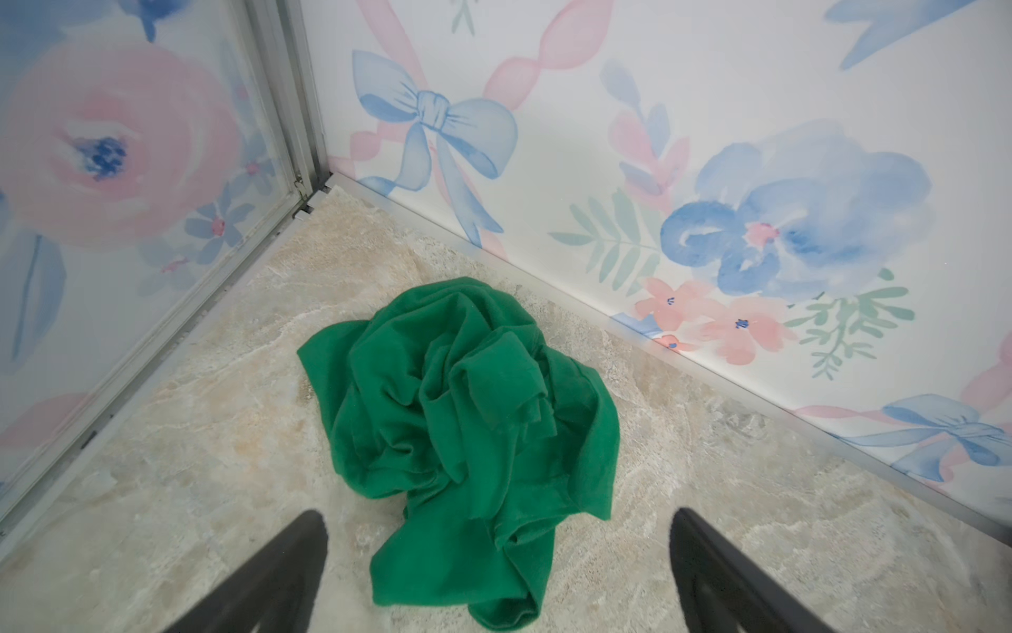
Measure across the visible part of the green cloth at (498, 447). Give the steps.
True size: about 17.8 cm
Edges: (357, 491), (616, 412)
Size in pixels = sqrt((616 - 357)^2 + (491 - 412)^2) = 271 px
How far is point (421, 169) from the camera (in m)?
0.331
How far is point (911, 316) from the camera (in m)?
0.271
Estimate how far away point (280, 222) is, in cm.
35.1
